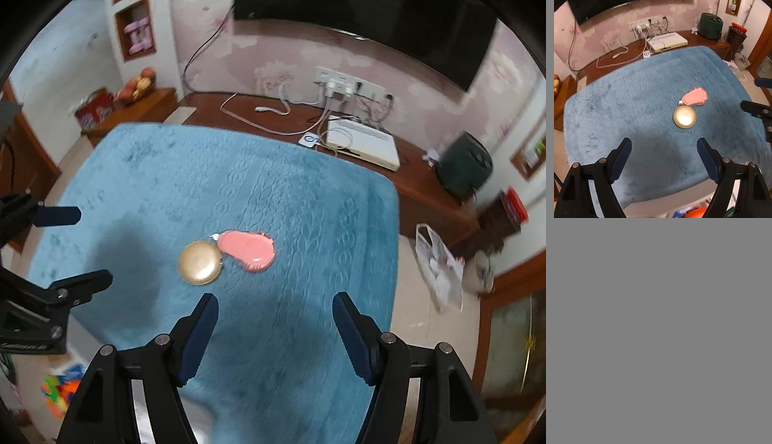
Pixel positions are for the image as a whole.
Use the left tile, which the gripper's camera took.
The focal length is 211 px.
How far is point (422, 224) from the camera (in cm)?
87.2
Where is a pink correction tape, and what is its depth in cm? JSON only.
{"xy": [249, 251], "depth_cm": 23.5}
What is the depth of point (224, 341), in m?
0.21
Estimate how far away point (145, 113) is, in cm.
69.8
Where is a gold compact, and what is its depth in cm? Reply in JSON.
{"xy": [201, 262], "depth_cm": 22.6}
